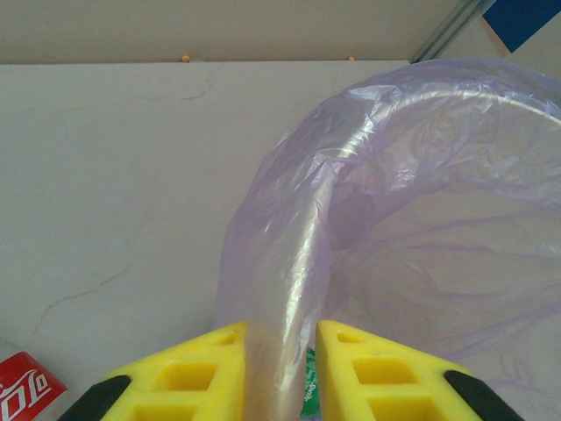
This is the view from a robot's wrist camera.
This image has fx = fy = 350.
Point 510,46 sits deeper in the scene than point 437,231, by 42 centimeters.
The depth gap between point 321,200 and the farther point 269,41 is 46 centimeters.
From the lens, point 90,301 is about 32 centimeters away.
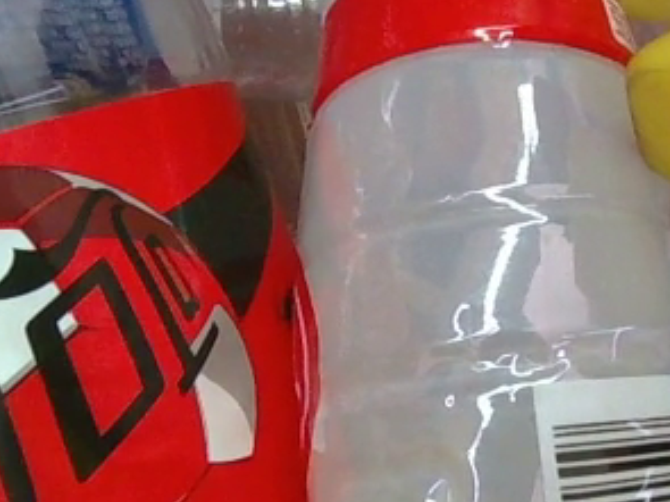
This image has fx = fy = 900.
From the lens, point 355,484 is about 10 centimeters away.
